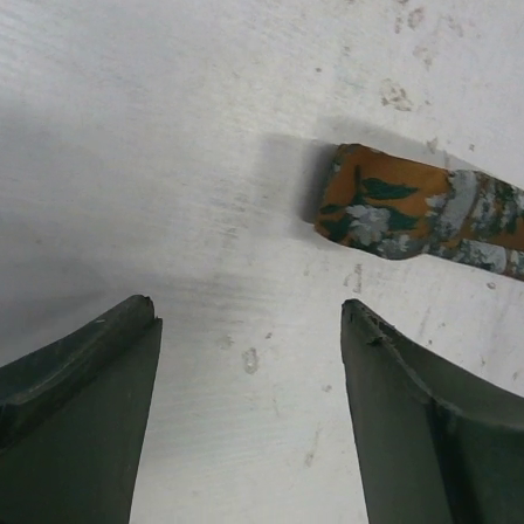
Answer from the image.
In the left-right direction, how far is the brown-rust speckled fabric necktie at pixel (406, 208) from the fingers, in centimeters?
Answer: The off-center distance of the brown-rust speckled fabric necktie at pixel (406, 208) from the gripper centerline is 5.7 centimeters to the right.
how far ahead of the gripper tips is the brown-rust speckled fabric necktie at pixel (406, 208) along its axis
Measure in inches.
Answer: The approach-axis offset between the TCP and the brown-rust speckled fabric necktie at pixel (406, 208) is 1.9 inches.
